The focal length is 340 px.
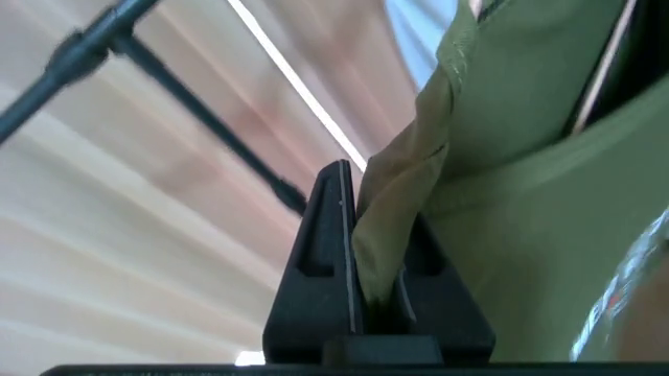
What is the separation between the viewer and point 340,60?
709 mm

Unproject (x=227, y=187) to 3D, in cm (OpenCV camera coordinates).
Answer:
(-26.0, 0.3, 84.5)

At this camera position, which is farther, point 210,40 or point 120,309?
point 120,309

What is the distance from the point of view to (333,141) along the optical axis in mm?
797

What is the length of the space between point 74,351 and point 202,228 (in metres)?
0.610

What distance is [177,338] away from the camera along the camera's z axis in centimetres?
109.1

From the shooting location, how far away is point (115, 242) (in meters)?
0.806

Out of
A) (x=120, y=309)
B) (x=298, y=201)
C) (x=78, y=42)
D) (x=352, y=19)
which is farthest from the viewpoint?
(x=120, y=309)

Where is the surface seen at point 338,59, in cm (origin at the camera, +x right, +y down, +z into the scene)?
(1.2, -26.4, 70.7)

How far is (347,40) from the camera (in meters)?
0.686

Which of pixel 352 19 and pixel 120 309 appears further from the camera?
pixel 120 309

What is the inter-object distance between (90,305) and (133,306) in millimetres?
102

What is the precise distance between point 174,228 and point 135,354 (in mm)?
552

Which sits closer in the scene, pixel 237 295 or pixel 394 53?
pixel 394 53

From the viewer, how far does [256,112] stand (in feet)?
2.495

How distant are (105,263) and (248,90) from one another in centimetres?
56.3

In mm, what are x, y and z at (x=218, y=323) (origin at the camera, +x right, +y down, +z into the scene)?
(-369, 449, 1104)

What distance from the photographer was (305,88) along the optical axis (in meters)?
0.693

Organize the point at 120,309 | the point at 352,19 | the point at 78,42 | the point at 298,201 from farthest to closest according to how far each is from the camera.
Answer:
1. the point at 120,309
2. the point at 352,19
3. the point at 298,201
4. the point at 78,42

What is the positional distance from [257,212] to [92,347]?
2.222 ft

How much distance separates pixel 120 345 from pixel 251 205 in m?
0.643

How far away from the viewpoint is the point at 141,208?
0.794m

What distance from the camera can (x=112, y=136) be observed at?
66.5 centimetres
